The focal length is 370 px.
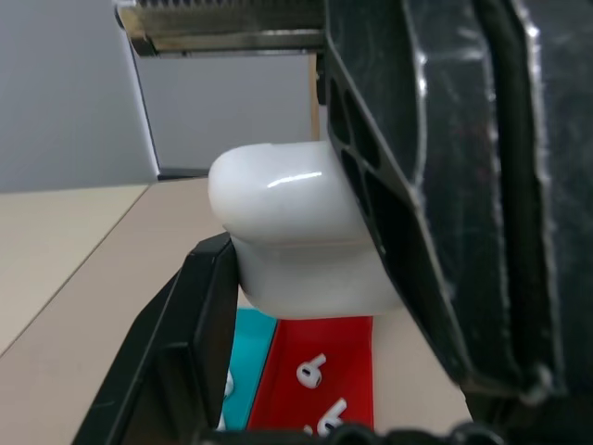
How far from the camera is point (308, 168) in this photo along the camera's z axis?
7.1 centimetres

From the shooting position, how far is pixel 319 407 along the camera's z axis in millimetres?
272

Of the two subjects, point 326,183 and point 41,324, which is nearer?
point 326,183

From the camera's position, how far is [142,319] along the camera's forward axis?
0.066 m

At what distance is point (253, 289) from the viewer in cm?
9.1

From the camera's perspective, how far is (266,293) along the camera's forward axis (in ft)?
0.296

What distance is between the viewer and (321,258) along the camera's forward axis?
8.4 cm

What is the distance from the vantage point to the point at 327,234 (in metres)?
0.073

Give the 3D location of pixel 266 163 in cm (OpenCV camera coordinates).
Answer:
(-0.6, -1.2, 7.3)

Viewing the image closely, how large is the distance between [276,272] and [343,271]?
0.016 m

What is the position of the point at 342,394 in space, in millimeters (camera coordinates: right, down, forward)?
(34, 133, 280)

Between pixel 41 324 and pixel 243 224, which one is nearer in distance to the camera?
pixel 243 224

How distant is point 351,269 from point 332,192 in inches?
0.91

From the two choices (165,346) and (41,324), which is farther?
(41,324)

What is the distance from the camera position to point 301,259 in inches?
3.34

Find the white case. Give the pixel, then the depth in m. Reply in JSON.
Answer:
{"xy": [296, 237], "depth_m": 0.074}

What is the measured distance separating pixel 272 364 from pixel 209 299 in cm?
24.0
